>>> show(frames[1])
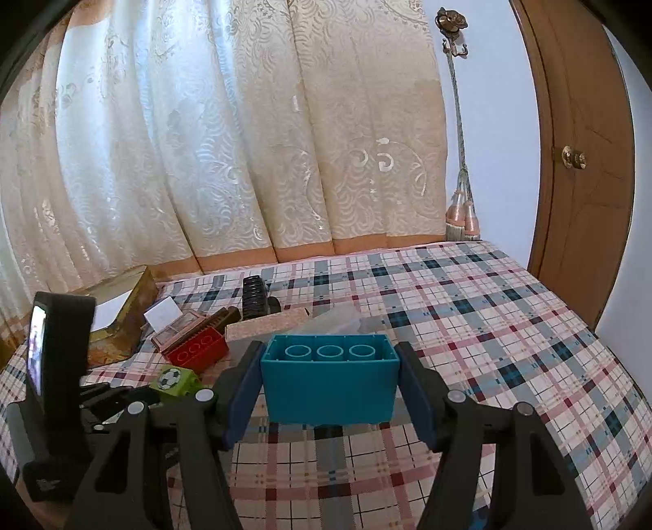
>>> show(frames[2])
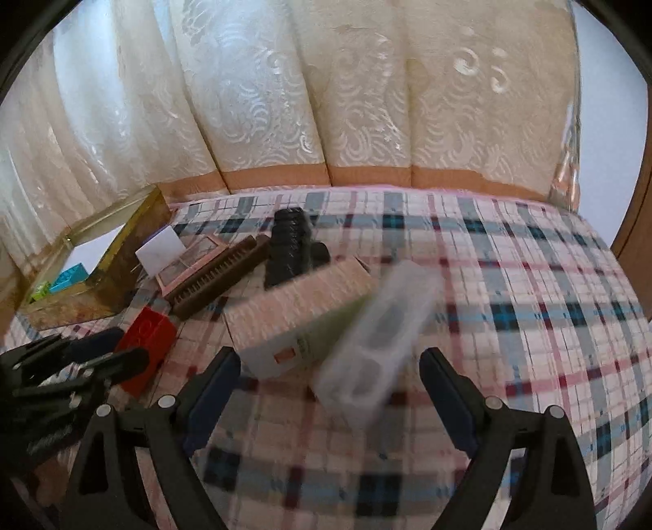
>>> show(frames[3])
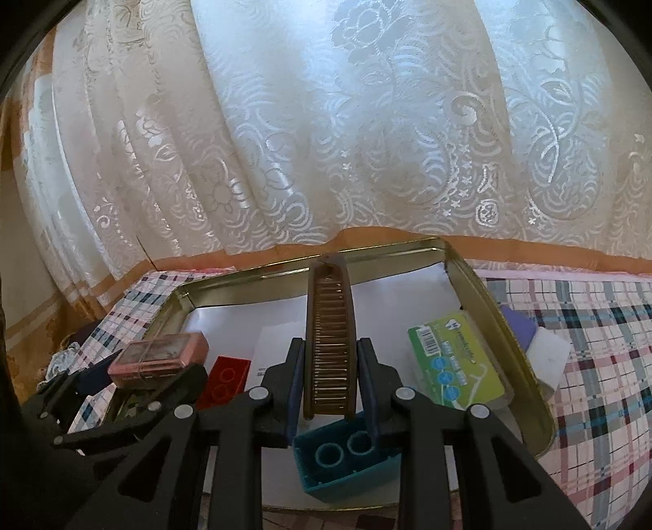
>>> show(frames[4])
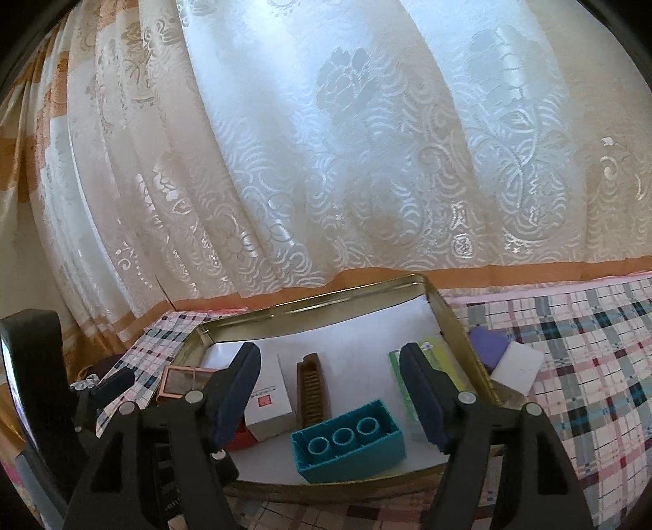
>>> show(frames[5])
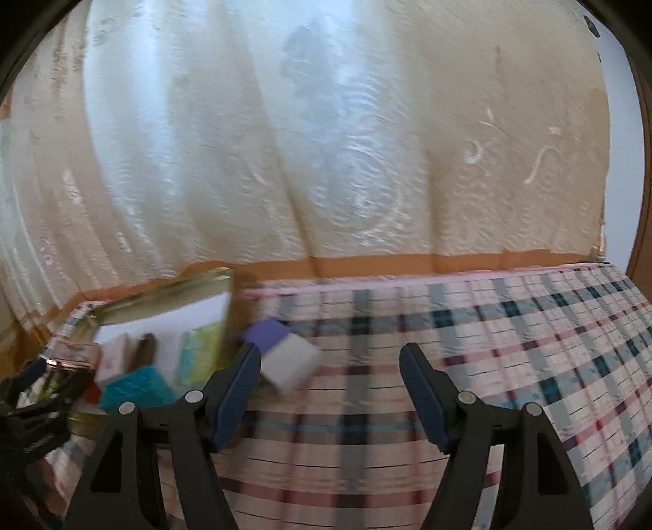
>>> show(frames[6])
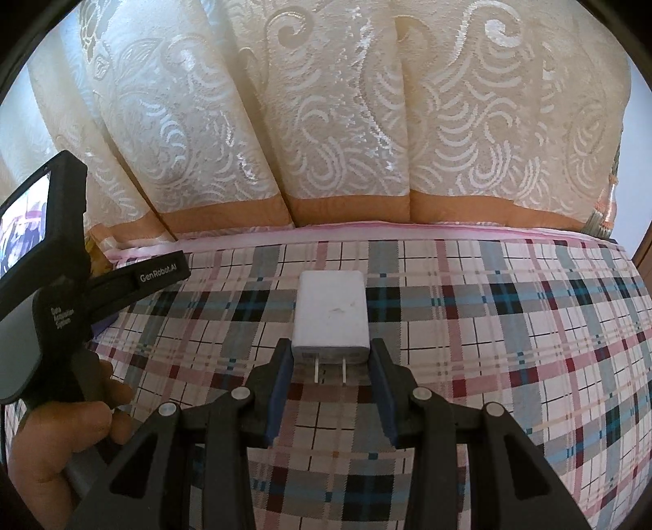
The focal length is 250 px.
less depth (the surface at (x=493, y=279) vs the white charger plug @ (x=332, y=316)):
the white charger plug @ (x=332, y=316)
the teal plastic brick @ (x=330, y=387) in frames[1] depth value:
103 mm
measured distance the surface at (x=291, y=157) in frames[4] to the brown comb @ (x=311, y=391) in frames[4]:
251 mm
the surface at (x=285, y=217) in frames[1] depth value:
385 mm
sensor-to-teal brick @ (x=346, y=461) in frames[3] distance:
92 mm
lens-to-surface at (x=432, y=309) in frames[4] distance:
246 mm
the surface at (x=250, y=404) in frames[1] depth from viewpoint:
84 mm
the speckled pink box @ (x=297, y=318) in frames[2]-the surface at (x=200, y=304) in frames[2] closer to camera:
the speckled pink box @ (x=297, y=318) in frames[2]
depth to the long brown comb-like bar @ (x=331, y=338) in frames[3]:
120 mm
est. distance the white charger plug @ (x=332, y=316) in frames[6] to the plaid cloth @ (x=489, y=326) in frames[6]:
95 mm
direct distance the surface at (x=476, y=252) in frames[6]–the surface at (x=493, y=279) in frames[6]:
25 mm
